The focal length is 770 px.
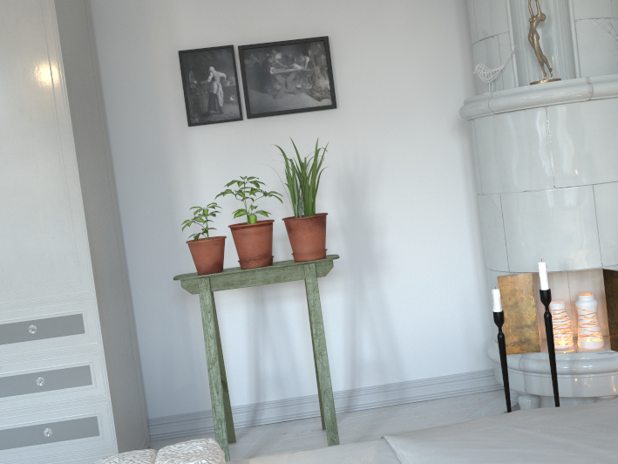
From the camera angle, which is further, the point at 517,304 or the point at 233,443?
the point at 233,443

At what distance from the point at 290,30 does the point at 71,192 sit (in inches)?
52.1

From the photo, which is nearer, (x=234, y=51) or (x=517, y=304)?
(x=517, y=304)

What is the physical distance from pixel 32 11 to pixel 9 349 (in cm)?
121

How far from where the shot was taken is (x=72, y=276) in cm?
282

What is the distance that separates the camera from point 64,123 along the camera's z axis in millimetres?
2779

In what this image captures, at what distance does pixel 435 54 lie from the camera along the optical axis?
3.58 m

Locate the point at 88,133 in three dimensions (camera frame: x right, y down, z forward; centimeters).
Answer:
(-87, -39, 306)

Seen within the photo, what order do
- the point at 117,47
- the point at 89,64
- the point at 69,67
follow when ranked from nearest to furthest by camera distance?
the point at 69,67 → the point at 89,64 → the point at 117,47

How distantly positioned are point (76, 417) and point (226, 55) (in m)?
1.69

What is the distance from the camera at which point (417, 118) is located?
359 centimetres

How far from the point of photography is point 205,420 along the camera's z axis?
360cm

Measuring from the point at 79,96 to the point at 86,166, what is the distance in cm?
27

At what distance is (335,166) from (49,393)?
1.58 meters

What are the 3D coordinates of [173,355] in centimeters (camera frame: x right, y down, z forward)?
(-62, 57, 360)

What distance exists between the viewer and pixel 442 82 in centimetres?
359

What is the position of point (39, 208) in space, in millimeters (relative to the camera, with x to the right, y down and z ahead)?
(-965, -86, 2796)

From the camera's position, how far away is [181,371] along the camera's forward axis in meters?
3.61

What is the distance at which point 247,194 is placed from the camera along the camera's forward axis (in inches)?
141

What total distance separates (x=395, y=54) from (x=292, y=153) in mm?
662

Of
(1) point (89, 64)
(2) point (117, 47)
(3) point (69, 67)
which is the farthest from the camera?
(2) point (117, 47)

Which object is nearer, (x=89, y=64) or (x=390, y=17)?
(x=89, y=64)

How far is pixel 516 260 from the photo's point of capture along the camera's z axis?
3.03m
